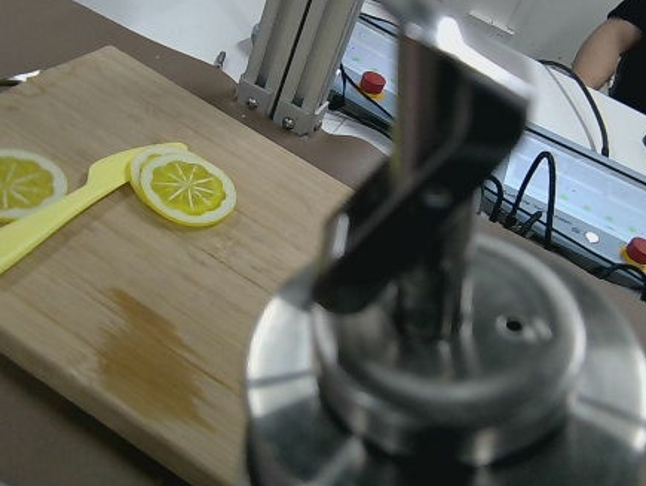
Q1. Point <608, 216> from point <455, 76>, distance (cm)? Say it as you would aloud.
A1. seventy-three centimetres

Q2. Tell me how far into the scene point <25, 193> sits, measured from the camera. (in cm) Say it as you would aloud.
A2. thirty-eight centimetres

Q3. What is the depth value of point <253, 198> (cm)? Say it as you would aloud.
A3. forty-five centimetres

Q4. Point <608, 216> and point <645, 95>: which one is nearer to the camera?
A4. point <608, 216>

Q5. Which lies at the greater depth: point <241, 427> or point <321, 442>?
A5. point <241, 427>

